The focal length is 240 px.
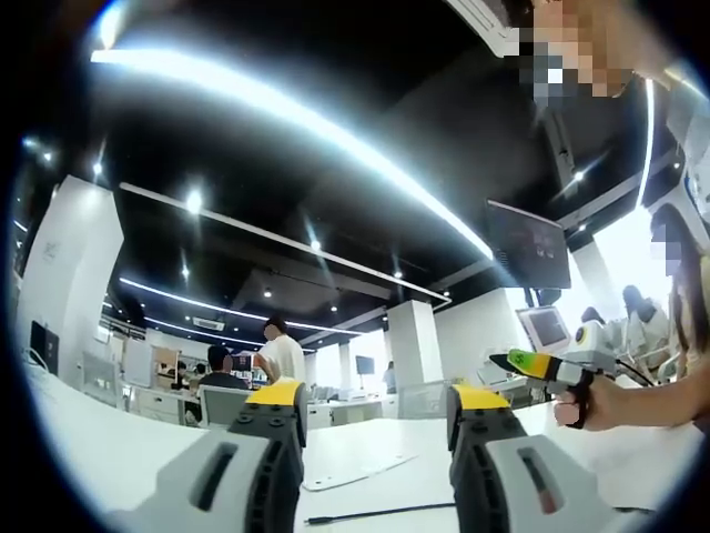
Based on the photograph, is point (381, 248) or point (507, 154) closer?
point (507, 154)

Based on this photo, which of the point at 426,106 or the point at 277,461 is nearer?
the point at 277,461

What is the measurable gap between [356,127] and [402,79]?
2.032 ft

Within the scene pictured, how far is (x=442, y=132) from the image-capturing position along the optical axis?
190.0 cm

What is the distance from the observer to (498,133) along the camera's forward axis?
73.40 inches

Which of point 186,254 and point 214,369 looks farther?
point 186,254

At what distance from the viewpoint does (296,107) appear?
1290 millimetres

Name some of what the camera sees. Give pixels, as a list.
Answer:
- white desk (100, 455)
- thin black charging cable (383, 513)
- pale flat strip (353, 478)

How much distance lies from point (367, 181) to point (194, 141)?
1941 millimetres

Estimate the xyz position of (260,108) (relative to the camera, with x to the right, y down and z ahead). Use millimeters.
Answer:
(-980, -1439, 1465)

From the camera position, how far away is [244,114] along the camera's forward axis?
1.472 m

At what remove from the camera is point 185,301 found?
13.166 ft

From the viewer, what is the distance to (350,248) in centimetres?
336.9

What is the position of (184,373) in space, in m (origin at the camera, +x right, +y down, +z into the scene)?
(-3.113, 1.633, 2.649)

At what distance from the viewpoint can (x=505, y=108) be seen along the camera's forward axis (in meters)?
1.588

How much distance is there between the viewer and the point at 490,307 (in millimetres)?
4362

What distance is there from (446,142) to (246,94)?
1.864m

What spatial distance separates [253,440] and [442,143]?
98.17 inches
